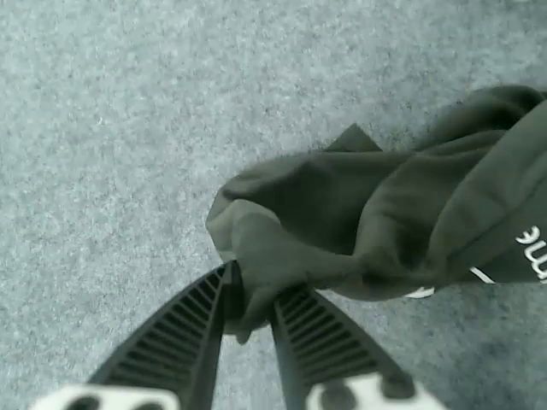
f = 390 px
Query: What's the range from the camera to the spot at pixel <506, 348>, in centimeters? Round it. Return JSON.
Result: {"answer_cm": 24}
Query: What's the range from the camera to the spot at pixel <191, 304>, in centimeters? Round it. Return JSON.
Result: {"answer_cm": 11}
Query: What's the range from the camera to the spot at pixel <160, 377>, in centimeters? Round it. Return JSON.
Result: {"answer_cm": 8}
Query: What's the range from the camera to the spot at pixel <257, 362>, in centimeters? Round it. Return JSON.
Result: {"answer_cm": 28}
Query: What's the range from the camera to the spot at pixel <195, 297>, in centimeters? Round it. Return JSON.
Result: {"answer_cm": 11}
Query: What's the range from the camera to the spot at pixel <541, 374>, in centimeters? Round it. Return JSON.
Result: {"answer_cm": 24}
